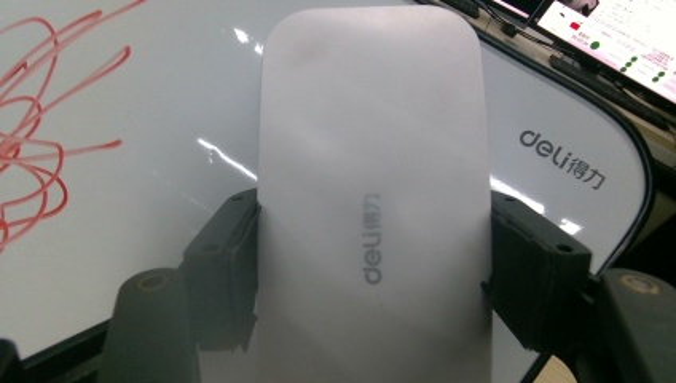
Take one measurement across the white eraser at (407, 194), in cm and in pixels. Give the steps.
Real span ≈ 5.9 cm
Edges: (259, 194), (488, 194)
Apparent span = 488 − 259 = 229 px
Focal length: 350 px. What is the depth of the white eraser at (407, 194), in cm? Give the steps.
Distance = focal length × real span ÷ apparent span = 350 × 5.9 ÷ 229 = 9.0 cm
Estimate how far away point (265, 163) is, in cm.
9.3
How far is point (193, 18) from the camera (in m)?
0.135
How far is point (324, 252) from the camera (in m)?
0.088
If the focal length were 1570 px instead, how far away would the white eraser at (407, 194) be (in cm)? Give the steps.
Distance = focal length × real span ÷ apparent span = 1570 × 5.9 ÷ 229 = 40.4 cm
